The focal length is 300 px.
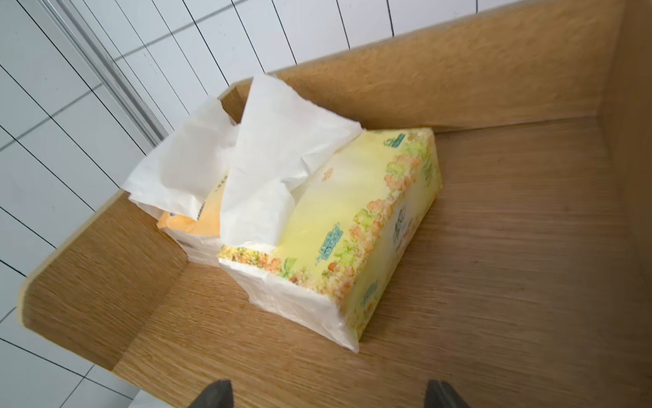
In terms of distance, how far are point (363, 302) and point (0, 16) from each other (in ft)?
2.246

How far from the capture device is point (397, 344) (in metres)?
0.155

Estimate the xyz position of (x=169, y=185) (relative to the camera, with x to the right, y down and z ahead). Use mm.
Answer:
(-118, -12, 230)

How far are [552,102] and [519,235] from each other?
0.102 m

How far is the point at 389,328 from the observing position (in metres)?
0.162

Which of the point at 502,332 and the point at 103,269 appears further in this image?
the point at 103,269

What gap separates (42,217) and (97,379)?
30.7 cm

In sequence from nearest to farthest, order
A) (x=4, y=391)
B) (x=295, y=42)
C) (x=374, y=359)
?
(x=374, y=359), (x=295, y=42), (x=4, y=391)

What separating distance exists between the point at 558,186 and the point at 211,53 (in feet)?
1.538

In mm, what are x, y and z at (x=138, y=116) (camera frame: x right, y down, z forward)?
(-381, -163, 630)

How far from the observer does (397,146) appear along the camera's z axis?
0.181 m

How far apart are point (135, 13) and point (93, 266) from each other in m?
0.438

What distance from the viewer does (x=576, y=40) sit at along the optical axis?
183 millimetres

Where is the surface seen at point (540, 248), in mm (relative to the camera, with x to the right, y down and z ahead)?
(117, 23, 159)

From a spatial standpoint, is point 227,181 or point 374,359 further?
point 227,181

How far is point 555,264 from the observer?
0.494 feet

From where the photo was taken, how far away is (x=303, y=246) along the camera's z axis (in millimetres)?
152

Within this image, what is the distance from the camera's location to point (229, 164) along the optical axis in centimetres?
26.1

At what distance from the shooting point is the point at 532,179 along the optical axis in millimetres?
193

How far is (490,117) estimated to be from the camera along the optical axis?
0.234 meters

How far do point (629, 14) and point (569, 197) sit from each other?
0.091 metres

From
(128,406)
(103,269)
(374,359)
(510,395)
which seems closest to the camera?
(510,395)

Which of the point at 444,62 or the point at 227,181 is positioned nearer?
the point at 227,181
